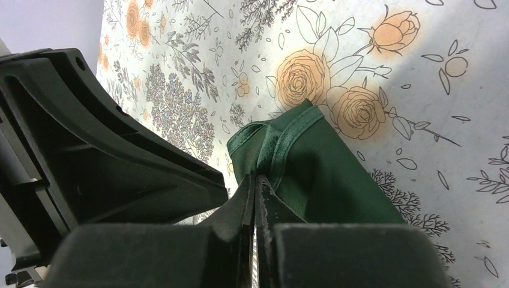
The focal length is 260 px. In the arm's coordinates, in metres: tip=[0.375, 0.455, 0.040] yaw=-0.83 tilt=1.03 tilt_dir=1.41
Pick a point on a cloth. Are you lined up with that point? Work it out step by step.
Cloth: pixel (210, 63)
Spot straight below the gripper: (290, 170)
Offset right in the image ~ -0.084 m
Offset up in the image ~ 0.079 m
Image right, in the arm's axes = (cos(yaw), sin(yaw)) = (cos(-0.83), sin(-0.83)) = (0.675, -0.738)
Image up, in the arm's axes = (-sin(yaw), cos(yaw)) = (0.738, 0.675)
Move = offset right * image right + offset up * image up = -0.084 * (0.675, -0.738) + 0.079 * (0.738, 0.675) = (0.002, 0.115) m
Goal = tip + move = (0.375, 0.455) + (0.002, 0.115) = (0.377, 0.570) m
Length of the move = sqrt(0.002**2 + 0.115**2) = 0.115 m
Lined up (within 0.02 m)? 0.115 >= 0.02, so no
